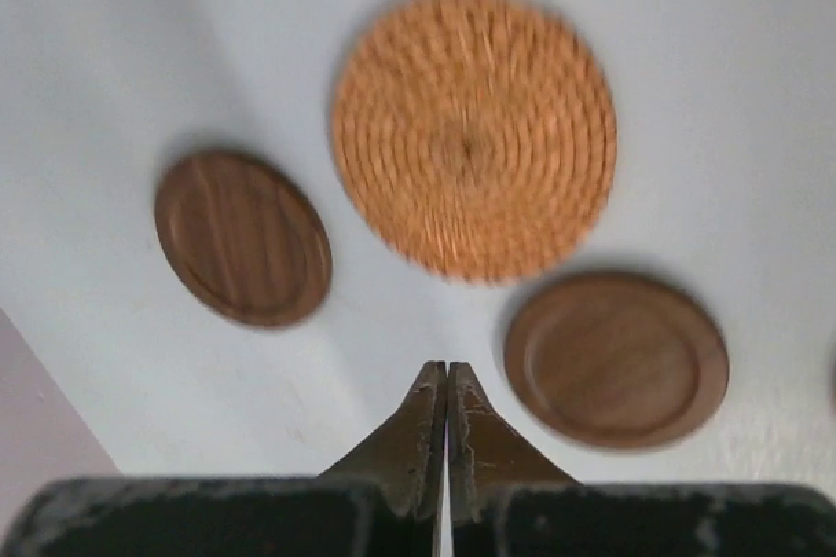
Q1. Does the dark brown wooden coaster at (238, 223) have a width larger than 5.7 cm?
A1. yep

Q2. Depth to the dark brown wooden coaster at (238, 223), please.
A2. 261 mm

